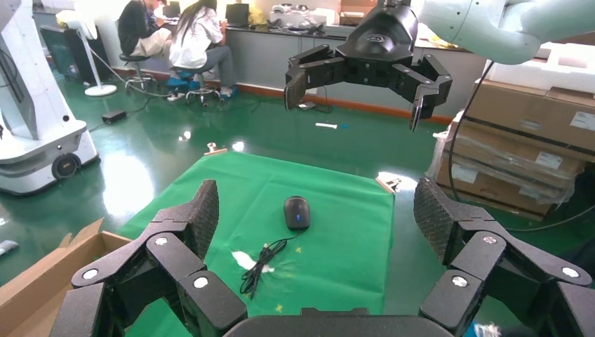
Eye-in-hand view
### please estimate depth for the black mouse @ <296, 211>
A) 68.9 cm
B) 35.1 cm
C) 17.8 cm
A)

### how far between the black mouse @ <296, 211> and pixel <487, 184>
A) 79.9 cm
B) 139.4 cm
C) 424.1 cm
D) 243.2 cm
B)

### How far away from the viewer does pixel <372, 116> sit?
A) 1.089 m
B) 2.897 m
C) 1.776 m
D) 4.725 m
B)

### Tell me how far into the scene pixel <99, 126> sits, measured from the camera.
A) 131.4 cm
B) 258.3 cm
B)

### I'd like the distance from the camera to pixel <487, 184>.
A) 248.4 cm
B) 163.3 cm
B)

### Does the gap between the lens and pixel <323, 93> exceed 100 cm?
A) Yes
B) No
A)

